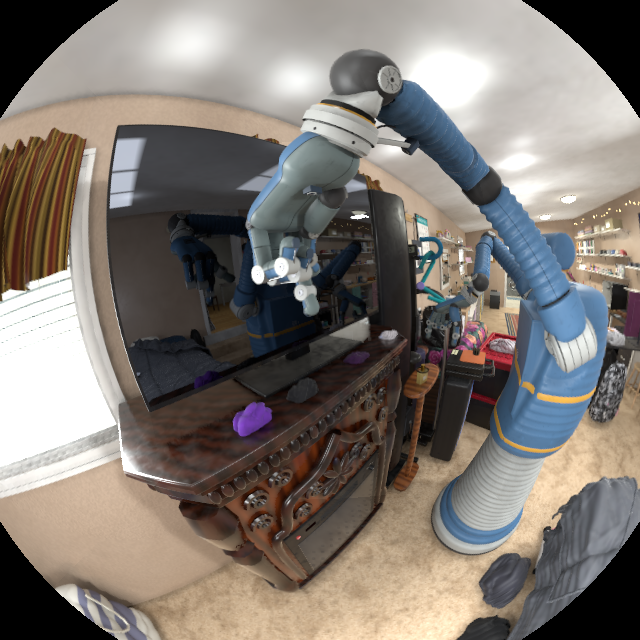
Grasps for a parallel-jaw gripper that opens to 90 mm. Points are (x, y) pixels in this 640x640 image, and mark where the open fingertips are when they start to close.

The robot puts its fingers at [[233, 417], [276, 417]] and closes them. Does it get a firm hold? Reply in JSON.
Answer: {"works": true}

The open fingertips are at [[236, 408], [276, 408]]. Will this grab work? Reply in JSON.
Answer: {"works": false, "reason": "slips"}

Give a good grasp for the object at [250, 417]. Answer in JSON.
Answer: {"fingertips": [[231, 421], [274, 419]]}

